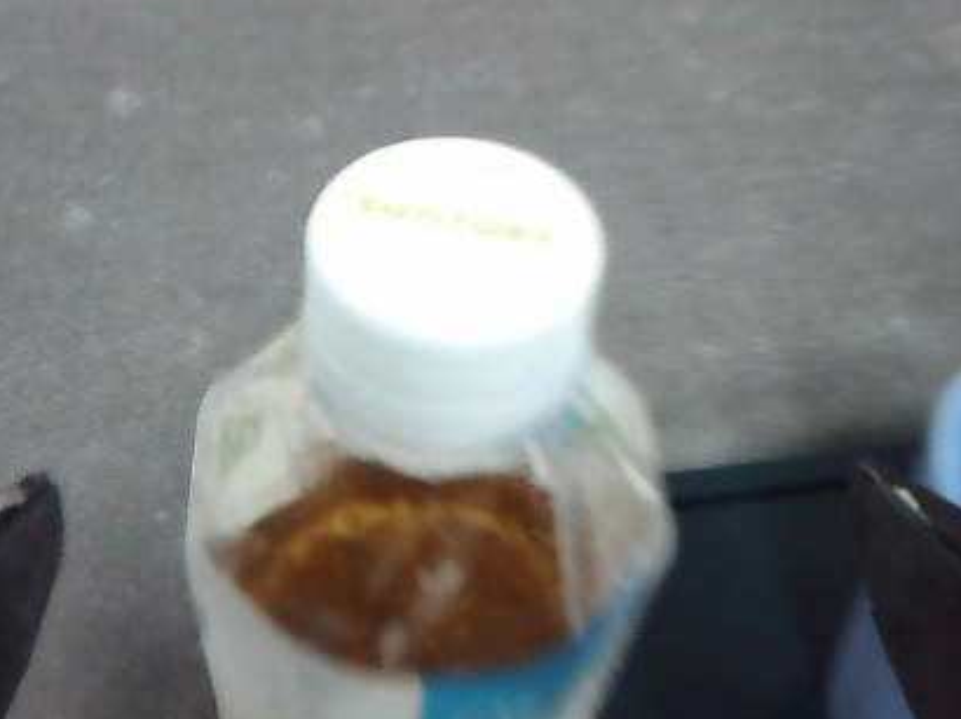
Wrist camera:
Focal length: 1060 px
Operator: To grasp the white cap, what opening width is needed?
Robot: 2.8cm
Operator: How far apart, point to point, are the bottle at x=432, y=535 and the white cap at x=453, y=251?
[A] 3.4cm [B] 1.8cm
Robot: [A]
